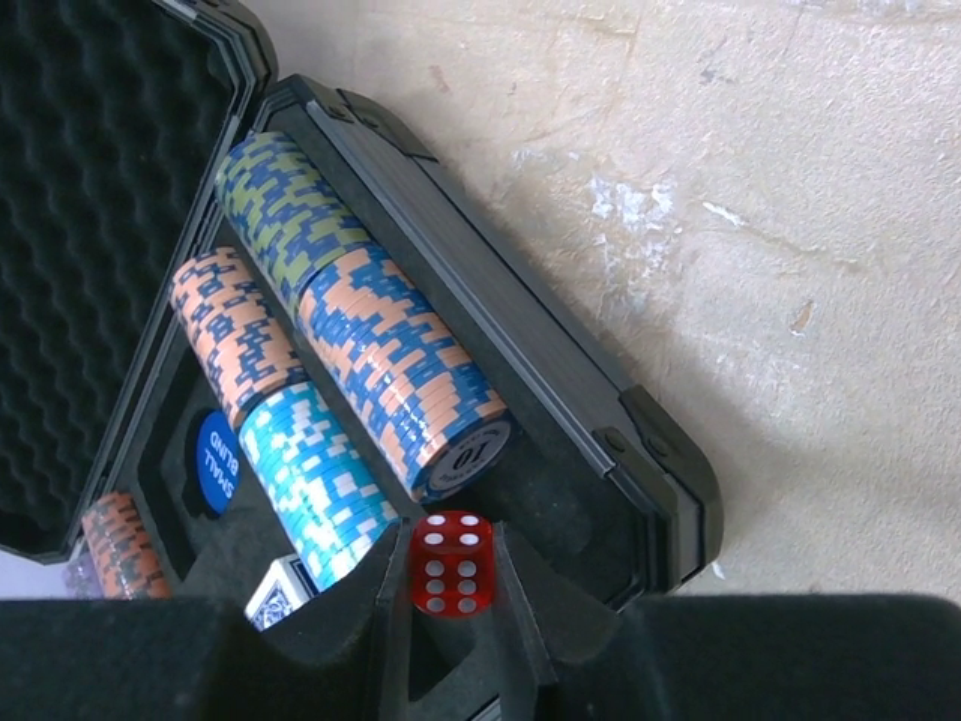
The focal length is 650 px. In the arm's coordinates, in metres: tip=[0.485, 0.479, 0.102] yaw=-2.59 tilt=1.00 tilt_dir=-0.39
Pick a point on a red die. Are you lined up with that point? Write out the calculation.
Red die: pixel (449, 564)
Spot straight below the gripper: (453, 529)
Offset right in the image: about 0.011 m
Offset up in the image: about -0.003 m
Image right, in the arm's axes = (cos(yaw), sin(yaw)) = (cos(-2.59), sin(-2.59)) = (-0.852, -0.524)
Image up, in the arm's axes = (-sin(yaw), cos(yaw)) = (0.524, -0.852)
Move = offset right * image right + offset up * image up = 0.011 * (-0.852, -0.524) + (-0.003) * (0.524, -0.852) = (-0.011, -0.003) m
Target = tip + move = (0.485, 0.479) + (-0.011, -0.003) = (0.474, 0.476) m
Length of the move = sqrt((-0.011)^2 + (-0.003)^2) = 0.011 m
Lined up (within 0.02 m)? 0.011 < 0.02, so yes
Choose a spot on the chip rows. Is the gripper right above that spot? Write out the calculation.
Chip rows: pixel (394, 362)
Spot straight below the gripper: (453, 529)
Offset right in the image: about -0.030 m
Offset up in the image: about 0.039 m
Image right, in the arm's axes = (cos(yaw), sin(yaw)) = (cos(-2.59), sin(-2.59)) = (-0.852, -0.524)
Image up, in the arm's axes = (-sin(yaw), cos(yaw)) = (0.524, -0.852)
Move = offset right * image right + offset up * image up = -0.030 * (-0.852, -0.524) + 0.039 * (0.524, -0.852) = (0.046, -0.018) m
Target = tip + move = (0.485, 0.479) + (0.046, -0.018) = (0.531, 0.461) m
Length of the move = sqrt(0.046^2 + (-0.018)^2) = 0.049 m
Lined up (within 0.02 m)? 0.049 >= 0.02, so no
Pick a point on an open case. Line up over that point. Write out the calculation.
Open case: pixel (527, 368)
Spot straight below the gripper: (453, 529)
Offset right in the image: about 0.003 m
Offset up in the image: about 0.037 m
Image right, in the arm's axes = (cos(yaw), sin(yaw)) = (cos(-2.59), sin(-2.59)) = (-0.852, -0.524)
Image up, in the arm's axes = (-sin(yaw), cos(yaw)) = (0.524, -0.852)
Move = offset right * image right + offset up * image up = 0.003 * (-0.852, -0.524) + 0.037 * (0.524, -0.852) = (0.017, -0.033) m
Target = tip + move = (0.485, 0.479) + (0.017, -0.033) = (0.502, 0.446) m
Length of the move = sqrt(0.017^2 + (-0.033)^2) = 0.037 m
Already lined up (within 0.02 m)? 0.037 >= 0.02, so no
